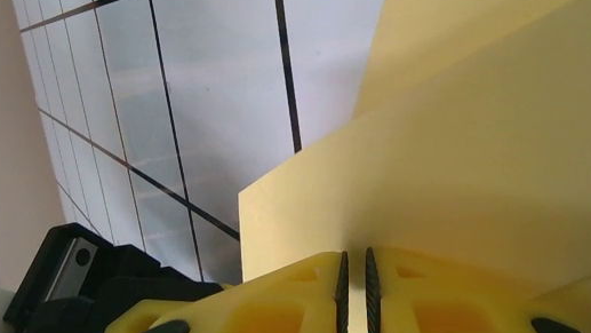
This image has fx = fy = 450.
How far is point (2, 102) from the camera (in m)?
0.591
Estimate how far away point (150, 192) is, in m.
0.258
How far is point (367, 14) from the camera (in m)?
0.096
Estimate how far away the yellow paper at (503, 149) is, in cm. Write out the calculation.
Physical span: about 3.7 cm
Edges: (458, 64), (573, 281)
Span in pixels = sqrt((573 - 458)^2 + (281 - 64)^2) = 246 px
Depth = focal length * physical span / span in pixels = 450 * 3.7 / 246 = 6.8 cm
